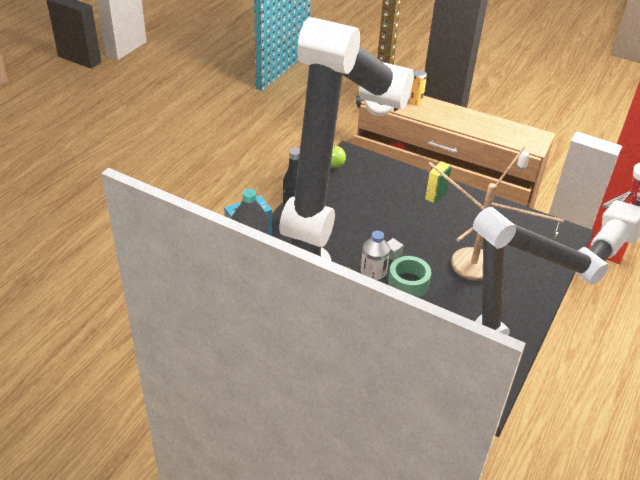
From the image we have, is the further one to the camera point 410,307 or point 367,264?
point 367,264

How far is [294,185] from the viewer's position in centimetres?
203.5

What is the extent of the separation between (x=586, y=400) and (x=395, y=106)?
1503 millimetres

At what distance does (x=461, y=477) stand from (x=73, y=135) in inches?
118.01

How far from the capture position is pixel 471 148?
3013mm

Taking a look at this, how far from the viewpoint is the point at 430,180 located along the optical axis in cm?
197.3

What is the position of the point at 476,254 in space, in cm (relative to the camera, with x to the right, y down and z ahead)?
(40.0, 3.7, 200.5)

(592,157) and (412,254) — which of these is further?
(592,157)

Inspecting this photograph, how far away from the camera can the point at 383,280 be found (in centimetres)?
198.8

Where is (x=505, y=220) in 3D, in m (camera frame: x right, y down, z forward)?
(0.340, -0.036, 1.437)

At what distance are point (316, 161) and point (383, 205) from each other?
481mm

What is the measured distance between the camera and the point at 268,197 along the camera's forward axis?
3.577m

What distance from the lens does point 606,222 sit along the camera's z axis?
170.9 centimetres

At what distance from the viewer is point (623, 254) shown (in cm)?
329.4

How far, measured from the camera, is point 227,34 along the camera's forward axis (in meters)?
4.685

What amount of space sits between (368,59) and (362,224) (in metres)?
0.541

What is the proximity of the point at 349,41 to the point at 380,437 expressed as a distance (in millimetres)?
799

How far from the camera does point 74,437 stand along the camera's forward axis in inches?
102.96

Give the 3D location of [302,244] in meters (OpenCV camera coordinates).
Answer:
(-0.043, 0.011, 1.904)

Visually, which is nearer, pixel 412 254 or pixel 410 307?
pixel 410 307

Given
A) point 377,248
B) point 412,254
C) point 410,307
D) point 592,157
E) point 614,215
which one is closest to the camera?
point 410,307

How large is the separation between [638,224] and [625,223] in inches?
1.02

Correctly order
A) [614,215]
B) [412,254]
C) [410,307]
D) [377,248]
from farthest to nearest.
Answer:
[412,254]
[377,248]
[614,215]
[410,307]
